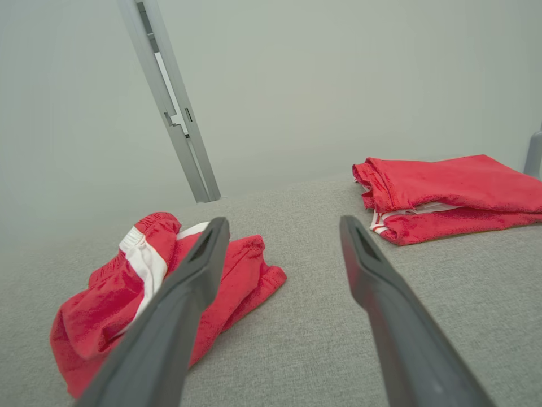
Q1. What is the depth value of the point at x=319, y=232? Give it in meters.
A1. 0.337

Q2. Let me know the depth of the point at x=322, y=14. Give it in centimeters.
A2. 62.6

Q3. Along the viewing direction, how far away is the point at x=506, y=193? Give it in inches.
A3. 11.7

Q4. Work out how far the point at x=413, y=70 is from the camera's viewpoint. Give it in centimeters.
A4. 68.7

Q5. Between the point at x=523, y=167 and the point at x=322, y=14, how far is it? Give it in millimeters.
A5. 746

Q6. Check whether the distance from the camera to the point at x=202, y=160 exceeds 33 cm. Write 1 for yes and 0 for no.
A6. 1

